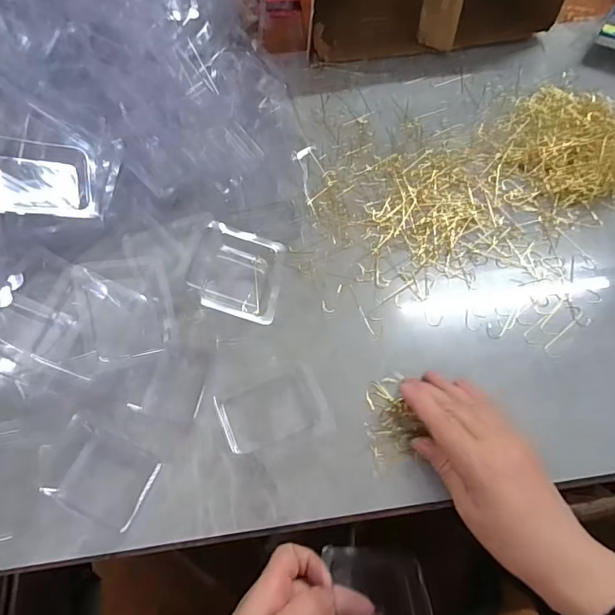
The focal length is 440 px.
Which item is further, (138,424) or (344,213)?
(344,213)

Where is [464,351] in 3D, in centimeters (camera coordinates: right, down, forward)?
(14.0, 3.8, 40.5)

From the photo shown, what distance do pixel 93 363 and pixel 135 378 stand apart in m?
0.038

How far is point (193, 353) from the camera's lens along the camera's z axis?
0.396 meters

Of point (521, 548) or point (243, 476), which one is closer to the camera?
point (521, 548)

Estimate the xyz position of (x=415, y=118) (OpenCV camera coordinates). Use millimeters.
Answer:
(139, -247, 559)

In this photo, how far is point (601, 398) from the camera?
40.0 centimetres

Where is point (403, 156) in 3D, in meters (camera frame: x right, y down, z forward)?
(0.114, -0.183, 0.520)

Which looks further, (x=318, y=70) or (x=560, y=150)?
(x=318, y=70)

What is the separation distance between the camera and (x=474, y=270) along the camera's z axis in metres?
0.450

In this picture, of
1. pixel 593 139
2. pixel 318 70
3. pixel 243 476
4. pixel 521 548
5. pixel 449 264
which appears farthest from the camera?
pixel 318 70

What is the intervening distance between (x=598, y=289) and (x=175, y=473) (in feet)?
1.400

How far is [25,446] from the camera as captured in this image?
0.361 m

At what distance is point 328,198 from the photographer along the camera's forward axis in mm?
490

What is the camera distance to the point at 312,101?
573 mm

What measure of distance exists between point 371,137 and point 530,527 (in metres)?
0.435

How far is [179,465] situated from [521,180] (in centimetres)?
46.5

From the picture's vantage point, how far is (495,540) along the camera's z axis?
0.305 meters

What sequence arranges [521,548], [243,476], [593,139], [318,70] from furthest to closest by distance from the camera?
[318,70]
[593,139]
[243,476]
[521,548]

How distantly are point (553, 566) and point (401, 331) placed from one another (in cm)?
19.6

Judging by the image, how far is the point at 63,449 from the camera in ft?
1.190

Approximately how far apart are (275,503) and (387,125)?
0.453 m

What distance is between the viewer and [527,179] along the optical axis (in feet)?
1.648
